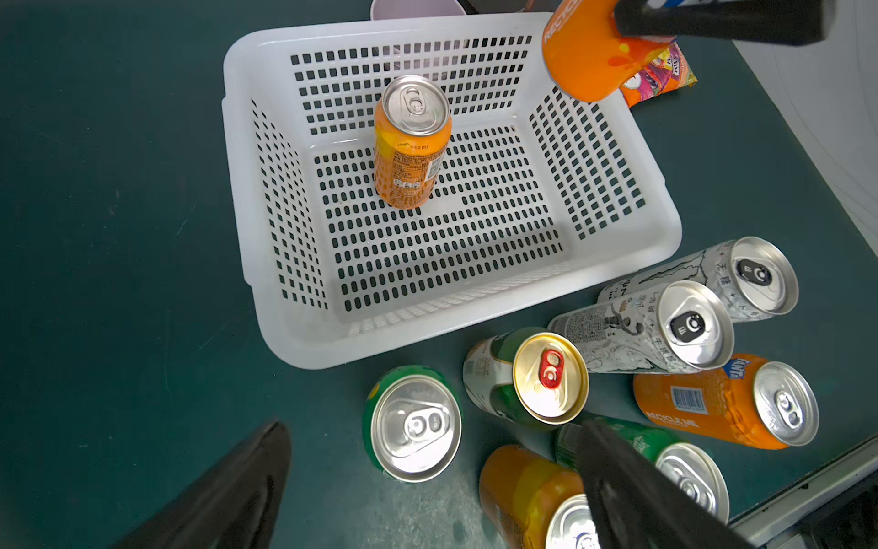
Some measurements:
Is the orange can positioned to the left or right of the gripper in this frame? Reply in plain English. -> Left, no doubt.
Shift needed to aim at the basket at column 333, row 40, excluding any forward motion? Reply in plain English. -> Shift it 0.089 meters left and 0.131 meters up.
How far forward of the tool tip is the orange can, along the tool axis? Reply in plain English. -> It's 0.197 meters.
how far forward must the claw go to be level with the basket
Reply in plain English. -> Looks like 0.265 meters.
